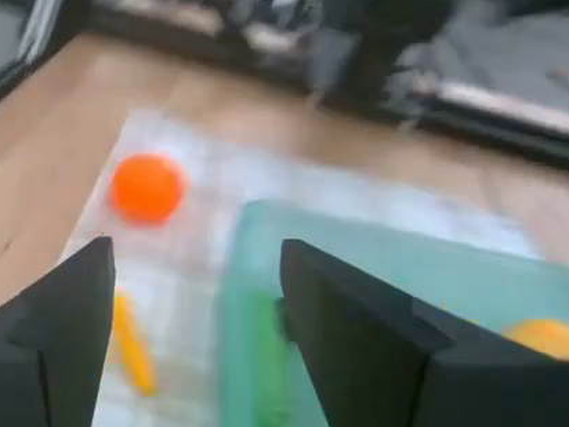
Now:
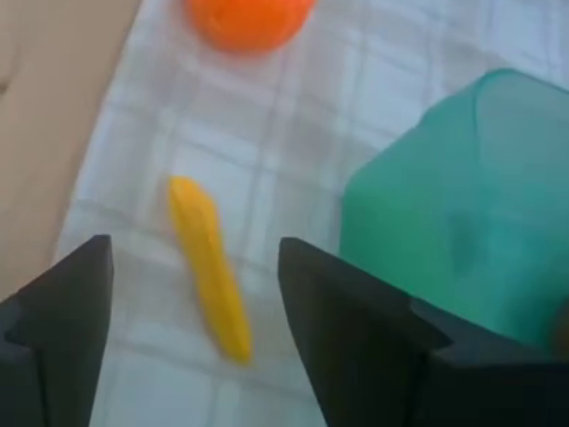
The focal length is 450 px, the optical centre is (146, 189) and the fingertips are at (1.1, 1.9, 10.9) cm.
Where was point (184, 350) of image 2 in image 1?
[113, 393]
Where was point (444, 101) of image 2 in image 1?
[241, 224]
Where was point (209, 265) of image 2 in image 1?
[126, 337]
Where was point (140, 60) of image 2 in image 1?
[86, 227]
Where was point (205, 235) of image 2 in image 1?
[123, 320]
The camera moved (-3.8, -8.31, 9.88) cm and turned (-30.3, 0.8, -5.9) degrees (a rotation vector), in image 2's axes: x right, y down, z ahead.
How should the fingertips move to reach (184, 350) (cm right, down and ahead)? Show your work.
In image 1: (113, 393)
Lens distortion: small
Corrected for the turn = (113, 393) rotated by (30.3, -0.8, 5.9) degrees = (102, 139)
Parallax in y = 139 - 350 = -211 px
Pixels from centre = 139 - 189 = -50 px
Depth = (focal length * move down - pixels from centre * move ahead) / parallax = (450 * (-8.31) - (-50) * 9.88) / (-211) = (-3739.5 - (-494)) / (-211) = -3245.5 / (-211) = 15.4 cm
Right of the camera = (x - centre x) * depth / focal length = (184 - 146) * 15.4 / 450 = 1.3 cm
Down from the camera = (y - centre y) * depth / focal length = (350 - 189) * 15.4 / 450 = 5.5 cm
From the fingertips = (right, down, depth) - fingertips = (1.3, 5.5, 15.4) - (1.1, 1.9, 10.9) = (0.2, 3.6, 4.5) cm
Between the fingers? no
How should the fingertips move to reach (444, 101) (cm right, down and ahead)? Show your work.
In image 1: (241, 224)
Lens distortion: small
Corrected for the turn = (241, 224) rotated by (30.3, -0.8, 5.9) degrees = (252, -17)
Parallax in x = 252 - 444 = -192 px
Pixels from centre = 252 - 146 = 106 px
Depth = (focal length * move right - pixels from centre * move ahead) / parallax = (450 * (-3.8) - 106 * 9.88) / (-192) = (-1710 - 1047.28) / (-192) = -2757.28 / (-192) = 14.4 cm
Right of the camera ≈ 9.7 cm
Down from the camera ≈ -2.8 cm
From the fingertips = (right, down, depth) - fingertips = (9.7, -2.8, 14.4) - (1.1, 1.9, 10.9) = (8.6, -4.7, 3.5) cm
Between the fingers? no
